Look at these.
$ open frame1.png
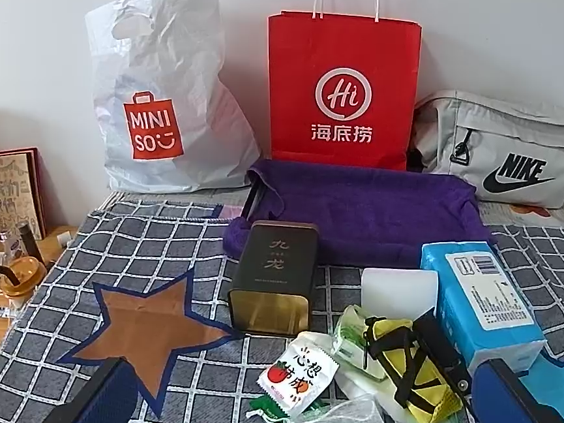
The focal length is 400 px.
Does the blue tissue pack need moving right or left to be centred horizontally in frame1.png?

Left

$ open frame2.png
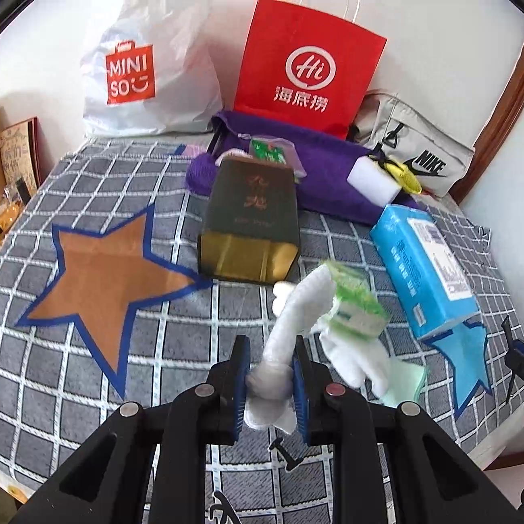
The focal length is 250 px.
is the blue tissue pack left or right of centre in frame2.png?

Right

